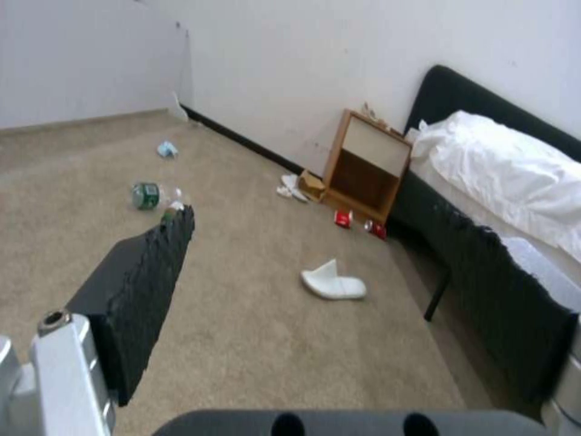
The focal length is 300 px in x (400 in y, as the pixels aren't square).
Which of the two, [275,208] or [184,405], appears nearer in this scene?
[184,405]

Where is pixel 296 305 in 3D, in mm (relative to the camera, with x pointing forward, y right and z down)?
(864, 13, 193)

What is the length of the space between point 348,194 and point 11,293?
62.69 inches

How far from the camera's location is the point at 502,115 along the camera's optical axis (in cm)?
185.4

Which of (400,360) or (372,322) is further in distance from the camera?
(372,322)

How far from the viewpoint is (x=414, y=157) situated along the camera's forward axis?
5.286ft

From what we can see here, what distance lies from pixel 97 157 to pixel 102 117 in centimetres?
34.9

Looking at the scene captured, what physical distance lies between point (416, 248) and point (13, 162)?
72.71 inches

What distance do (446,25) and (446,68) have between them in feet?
0.631

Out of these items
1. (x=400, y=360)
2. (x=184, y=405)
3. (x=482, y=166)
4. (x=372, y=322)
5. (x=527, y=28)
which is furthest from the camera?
(x=527, y=28)

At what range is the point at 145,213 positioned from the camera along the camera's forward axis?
897 mm

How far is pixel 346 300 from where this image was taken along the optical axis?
101.0 centimetres

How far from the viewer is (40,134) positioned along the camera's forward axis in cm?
99.3

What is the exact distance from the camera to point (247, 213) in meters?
1.215

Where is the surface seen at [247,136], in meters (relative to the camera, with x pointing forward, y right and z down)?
(2.040, -0.311, -0.426)

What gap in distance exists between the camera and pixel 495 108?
1.843 metres

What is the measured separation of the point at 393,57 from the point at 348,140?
0.560 metres

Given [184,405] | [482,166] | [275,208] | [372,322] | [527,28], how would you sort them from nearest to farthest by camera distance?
[184,405] → [372,322] → [482,166] → [275,208] → [527,28]

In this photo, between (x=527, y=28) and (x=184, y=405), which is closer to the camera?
(x=184, y=405)

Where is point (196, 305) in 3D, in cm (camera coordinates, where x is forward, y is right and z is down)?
(69.4, -22.5, 15.5)

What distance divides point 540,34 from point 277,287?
2.032m

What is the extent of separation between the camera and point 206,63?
76.76 inches

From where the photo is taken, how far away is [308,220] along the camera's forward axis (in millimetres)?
1454
